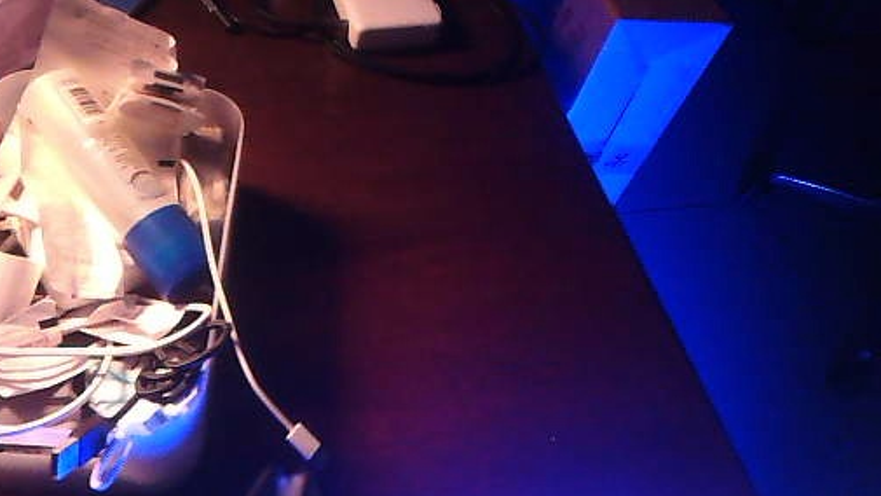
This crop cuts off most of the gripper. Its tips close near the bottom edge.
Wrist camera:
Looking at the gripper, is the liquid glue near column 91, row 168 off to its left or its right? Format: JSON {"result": "left"}
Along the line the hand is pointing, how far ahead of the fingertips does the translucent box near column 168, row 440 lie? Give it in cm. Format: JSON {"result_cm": 19.9}
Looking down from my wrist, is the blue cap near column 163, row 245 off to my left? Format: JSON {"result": true}
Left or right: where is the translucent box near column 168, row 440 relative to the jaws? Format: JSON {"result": "left"}
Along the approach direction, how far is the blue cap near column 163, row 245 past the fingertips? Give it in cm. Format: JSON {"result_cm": 29.1}
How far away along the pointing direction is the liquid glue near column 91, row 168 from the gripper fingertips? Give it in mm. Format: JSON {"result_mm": 323}
